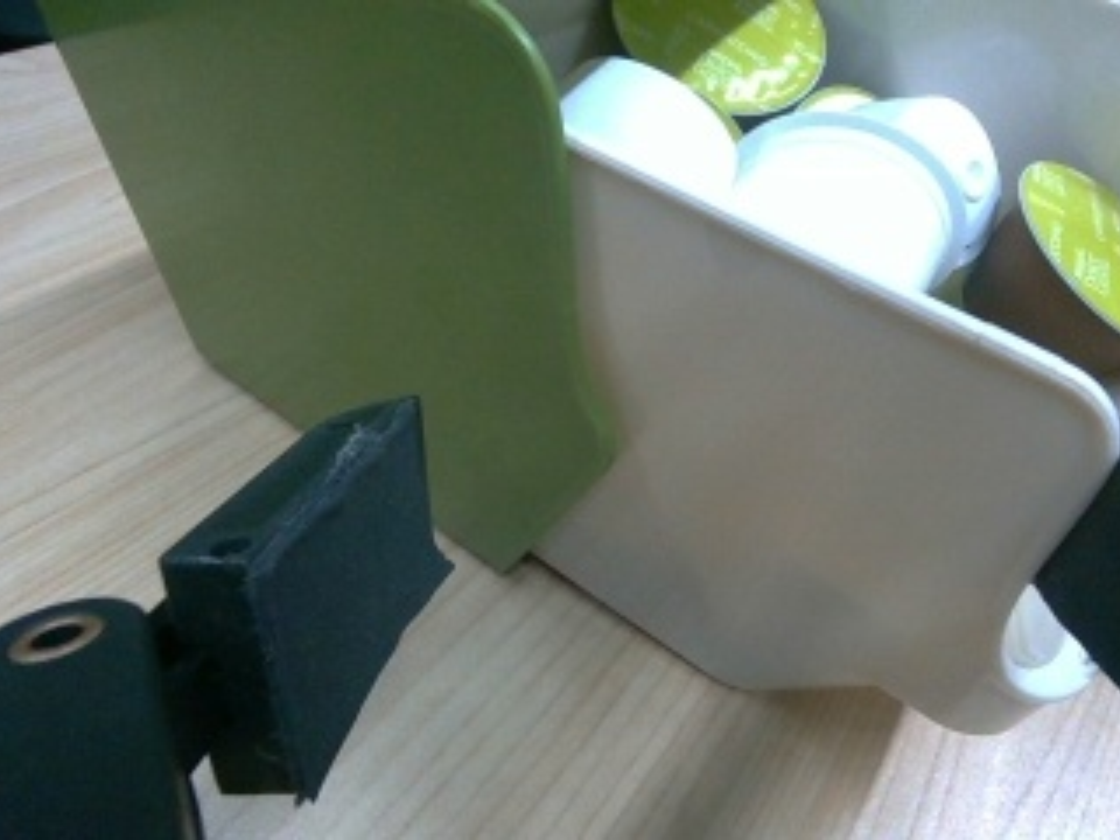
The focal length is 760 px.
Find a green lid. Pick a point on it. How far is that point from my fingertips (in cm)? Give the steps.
Where the fingertips would meet: pixel (726, 471), depth ≈ 11.4 cm
Green lid: pixel (747, 57), depth ≈ 18.6 cm
Forward = object depth - fingertip depth = 18.6 - 11.4 = 7.2 cm
Right of the fingertips ≈ 1.1 cm
Down from the fingertips ≈ -9.7 cm
Straight-line distance = √(forward² + right² + down²) = √(7.2² + 1.1² + (-9.7)²) = 12.1 cm
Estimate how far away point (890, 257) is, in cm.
15.0
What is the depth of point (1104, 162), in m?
0.178
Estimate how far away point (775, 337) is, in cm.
8.3
